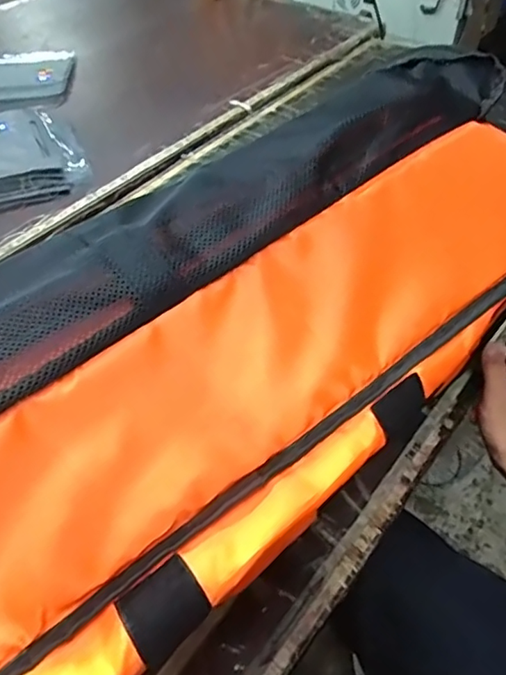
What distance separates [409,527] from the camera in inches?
26.69

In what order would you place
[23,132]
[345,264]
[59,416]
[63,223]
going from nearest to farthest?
1. [59,416]
2. [345,264]
3. [63,223]
4. [23,132]

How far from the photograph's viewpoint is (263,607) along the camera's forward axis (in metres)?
0.495

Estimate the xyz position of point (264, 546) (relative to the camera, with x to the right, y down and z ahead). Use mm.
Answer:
(6, 107, 292)

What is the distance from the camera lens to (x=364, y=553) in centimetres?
52.4

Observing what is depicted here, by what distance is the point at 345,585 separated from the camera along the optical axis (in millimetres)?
507

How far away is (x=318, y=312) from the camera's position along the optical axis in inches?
12.91

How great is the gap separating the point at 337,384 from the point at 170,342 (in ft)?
0.331

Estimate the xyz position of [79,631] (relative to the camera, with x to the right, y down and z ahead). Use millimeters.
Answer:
(-83, 140, 271)

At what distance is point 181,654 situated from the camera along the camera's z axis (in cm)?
47.3

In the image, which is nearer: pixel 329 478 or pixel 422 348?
pixel 329 478

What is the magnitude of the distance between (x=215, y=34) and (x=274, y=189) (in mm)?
1119

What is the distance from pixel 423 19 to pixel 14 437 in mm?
1428

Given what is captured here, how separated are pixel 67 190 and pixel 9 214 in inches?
4.08

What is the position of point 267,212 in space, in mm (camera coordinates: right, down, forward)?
(9, -75, 322)

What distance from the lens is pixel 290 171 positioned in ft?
1.101

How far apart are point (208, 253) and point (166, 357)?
6.3 centimetres

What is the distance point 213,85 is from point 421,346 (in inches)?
36.34

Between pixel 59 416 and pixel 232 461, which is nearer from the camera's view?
pixel 59 416

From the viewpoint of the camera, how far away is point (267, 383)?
12.50 inches

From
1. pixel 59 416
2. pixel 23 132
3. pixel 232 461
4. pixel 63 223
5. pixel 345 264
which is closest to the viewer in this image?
pixel 59 416

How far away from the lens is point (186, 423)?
0.991 feet

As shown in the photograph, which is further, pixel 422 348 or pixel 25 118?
pixel 25 118
